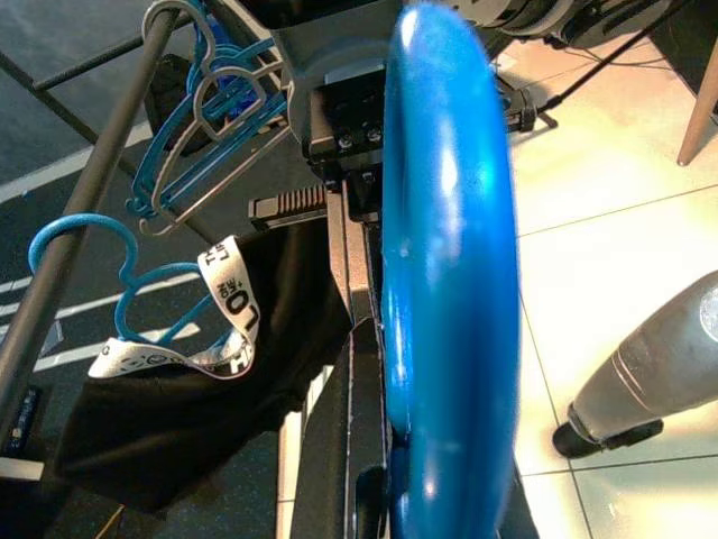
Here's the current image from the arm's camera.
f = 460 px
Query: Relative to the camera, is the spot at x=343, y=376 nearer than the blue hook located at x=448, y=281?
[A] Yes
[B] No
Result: [B]
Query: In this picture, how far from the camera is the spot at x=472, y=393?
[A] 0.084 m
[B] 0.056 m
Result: [B]
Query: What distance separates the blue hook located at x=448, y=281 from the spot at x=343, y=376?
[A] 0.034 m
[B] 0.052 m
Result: [A]
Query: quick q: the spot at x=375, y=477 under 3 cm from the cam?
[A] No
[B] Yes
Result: [A]
